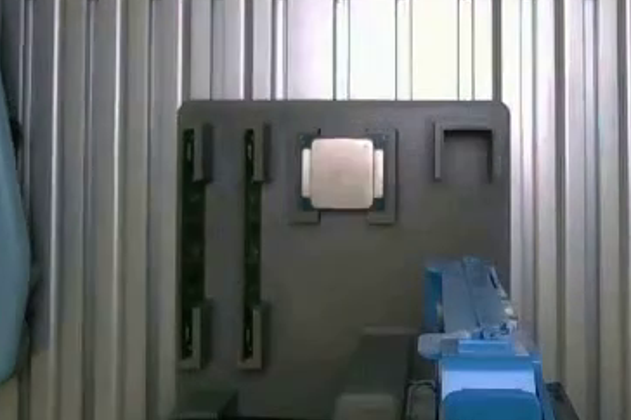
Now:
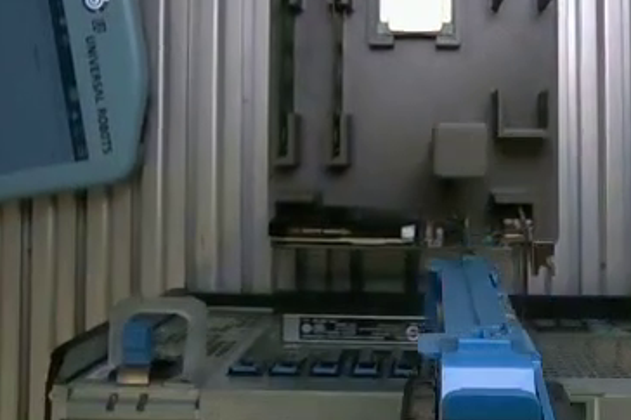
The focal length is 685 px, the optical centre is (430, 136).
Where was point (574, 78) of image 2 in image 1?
[530, 253]
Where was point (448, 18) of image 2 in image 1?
[380, 191]
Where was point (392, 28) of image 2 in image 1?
[316, 204]
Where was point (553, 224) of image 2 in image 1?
out of view
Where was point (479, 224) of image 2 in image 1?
out of view
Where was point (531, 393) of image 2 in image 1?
on the gripper
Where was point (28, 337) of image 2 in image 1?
out of view
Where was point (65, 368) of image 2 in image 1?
out of view
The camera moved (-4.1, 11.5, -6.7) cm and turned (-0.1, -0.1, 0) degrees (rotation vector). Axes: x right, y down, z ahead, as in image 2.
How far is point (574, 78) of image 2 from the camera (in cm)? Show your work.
Same point in image 1: (530, 253)
Lens distortion: small
Without the rotation = (530, 253) rotated by (0.1, 0.1, 0) degrees = (531, 252)
Parallax in y = 252 - 78 = 174 px
Pixels from centre = 252 - 136 = 116 px
Depth = (focal length × move down - pixels from centre × move ahead) / parallax = (685 × 11.5 - 116 × (-6.7)) / 174 = (7877.5 - (-777.2)) / 174 = 8654.7 / 174 = 49.7 cm
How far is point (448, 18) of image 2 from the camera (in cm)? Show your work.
Same point in image 1: (380, 191)
Lens distortion: small
Without the rotation = (380, 191) rotated by (0.1, 0.1, 0) degrees = (381, 190)
Parallax in y = 190 - 18 = 172 px
Pixels from centre = 190 - 136 = 54 px
Depth = (focal length × move down - pixels from centre × move ahead) / parallax = (685 × 11.5 - 54 × (-6.7)) / 172 = (7877.5 - (-361.8)) / 172 = 8239.3 / 172 = 47.9 cm
